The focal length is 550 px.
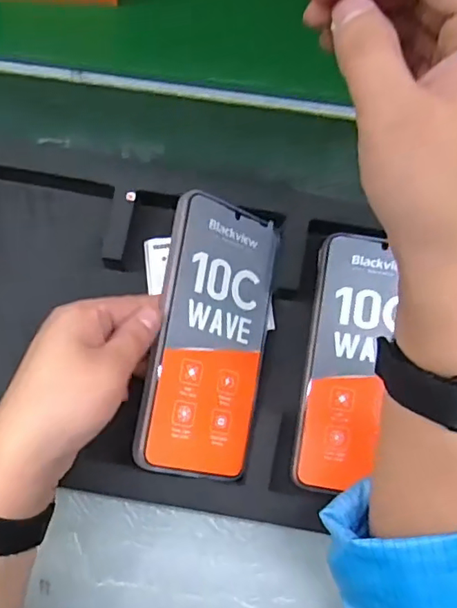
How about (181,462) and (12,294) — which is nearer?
(181,462)

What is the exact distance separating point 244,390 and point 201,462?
56 mm

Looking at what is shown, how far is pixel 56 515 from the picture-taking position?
346 millimetres

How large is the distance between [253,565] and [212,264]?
199mm

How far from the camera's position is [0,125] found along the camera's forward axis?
0.411 m

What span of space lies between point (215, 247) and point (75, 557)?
222mm

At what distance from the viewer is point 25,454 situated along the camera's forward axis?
0.831 feet

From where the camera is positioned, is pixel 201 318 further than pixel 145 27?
No

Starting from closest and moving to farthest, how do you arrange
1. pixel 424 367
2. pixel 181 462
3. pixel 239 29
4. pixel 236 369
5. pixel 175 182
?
pixel 424 367 → pixel 181 462 → pixel 236 369 → pixel 175 182 → pixel 239 29

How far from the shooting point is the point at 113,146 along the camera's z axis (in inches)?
16.62

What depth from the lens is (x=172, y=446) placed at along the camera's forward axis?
1.034ft

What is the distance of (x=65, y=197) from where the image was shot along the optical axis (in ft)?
1.257

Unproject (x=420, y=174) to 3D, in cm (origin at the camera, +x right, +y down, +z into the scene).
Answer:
(6.8, -4.5, 21.0)

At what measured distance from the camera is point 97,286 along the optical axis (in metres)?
0.381

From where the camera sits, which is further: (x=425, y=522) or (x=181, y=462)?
(x=181, y=462)

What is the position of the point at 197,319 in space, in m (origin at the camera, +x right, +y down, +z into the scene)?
(-0.019, 0.010, 0.337)

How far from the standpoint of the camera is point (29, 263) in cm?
37.7

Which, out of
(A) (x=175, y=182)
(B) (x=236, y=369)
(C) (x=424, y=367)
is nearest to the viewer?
(C) (x=424, y=367)

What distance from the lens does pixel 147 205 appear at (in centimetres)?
38.4

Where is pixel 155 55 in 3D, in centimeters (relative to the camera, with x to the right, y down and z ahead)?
(-6.2, -20.2, 47.4)

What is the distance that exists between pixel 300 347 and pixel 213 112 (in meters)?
0.197

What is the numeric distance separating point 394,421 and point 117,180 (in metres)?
0.235
